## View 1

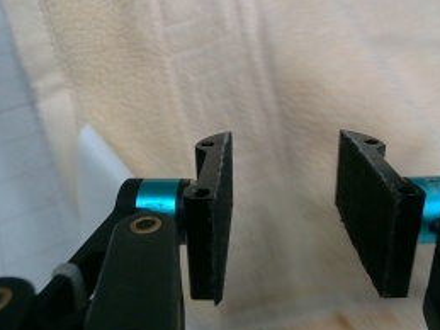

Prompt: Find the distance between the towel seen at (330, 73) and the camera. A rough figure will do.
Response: 187 mm

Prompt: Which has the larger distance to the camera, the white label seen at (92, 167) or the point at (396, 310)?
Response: the white label seen at (92, 167)

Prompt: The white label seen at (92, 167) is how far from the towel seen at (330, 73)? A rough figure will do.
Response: 124 mm

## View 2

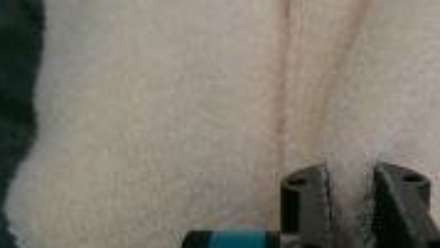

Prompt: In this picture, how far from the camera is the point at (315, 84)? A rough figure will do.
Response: 146 mm

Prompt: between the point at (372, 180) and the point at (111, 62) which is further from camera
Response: the point at (111, 62)

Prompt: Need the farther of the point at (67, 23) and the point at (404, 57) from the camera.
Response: the point at (67, 23)

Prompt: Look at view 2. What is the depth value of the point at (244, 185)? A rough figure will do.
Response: 141 mm

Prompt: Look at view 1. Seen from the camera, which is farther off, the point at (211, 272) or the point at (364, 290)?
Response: the point at (364, 290)

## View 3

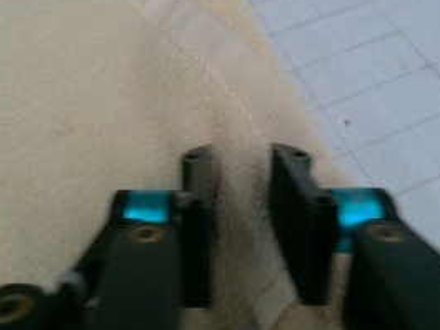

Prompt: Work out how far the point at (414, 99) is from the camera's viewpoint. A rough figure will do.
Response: 132 mm

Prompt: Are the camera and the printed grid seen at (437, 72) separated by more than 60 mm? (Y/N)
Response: Y

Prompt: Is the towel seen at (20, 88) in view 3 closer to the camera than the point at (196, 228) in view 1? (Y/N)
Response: N

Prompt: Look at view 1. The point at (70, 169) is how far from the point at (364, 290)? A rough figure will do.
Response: 136 mm

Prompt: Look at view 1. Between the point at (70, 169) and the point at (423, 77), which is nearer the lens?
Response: the point at (70, 169)

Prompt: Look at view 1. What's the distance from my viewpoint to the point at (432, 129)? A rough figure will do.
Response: 183 mm

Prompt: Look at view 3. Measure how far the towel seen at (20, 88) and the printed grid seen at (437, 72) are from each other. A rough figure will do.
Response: 153 mm

